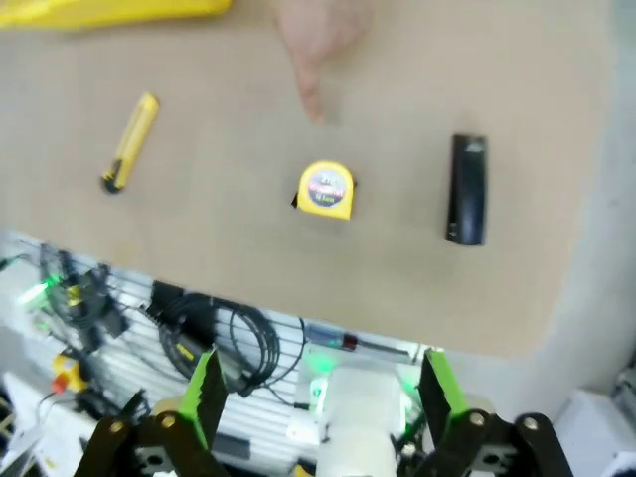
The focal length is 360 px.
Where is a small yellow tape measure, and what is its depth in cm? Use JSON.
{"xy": [325, 190], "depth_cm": 38.0}
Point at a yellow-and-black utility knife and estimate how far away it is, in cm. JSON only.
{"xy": [130, 142], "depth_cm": 41.1}
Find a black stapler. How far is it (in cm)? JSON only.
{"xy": [467, 190], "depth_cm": 33.8}
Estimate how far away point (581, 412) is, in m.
1.256
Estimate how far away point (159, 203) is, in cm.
43.7
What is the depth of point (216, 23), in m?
0.366
